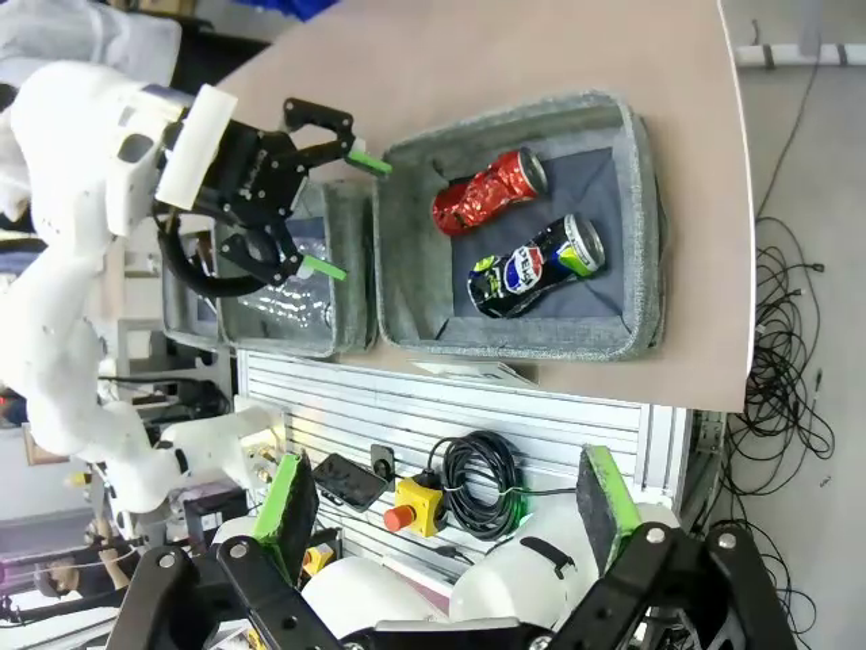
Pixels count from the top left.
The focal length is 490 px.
1. How wide is the crushed red can located at 516,176, for grasping purposes?
Roughly 4.5 centimeters.
2. Find the distance between the crushed red can located at 516,176 and the camera.
Around 44.2 centimeters.
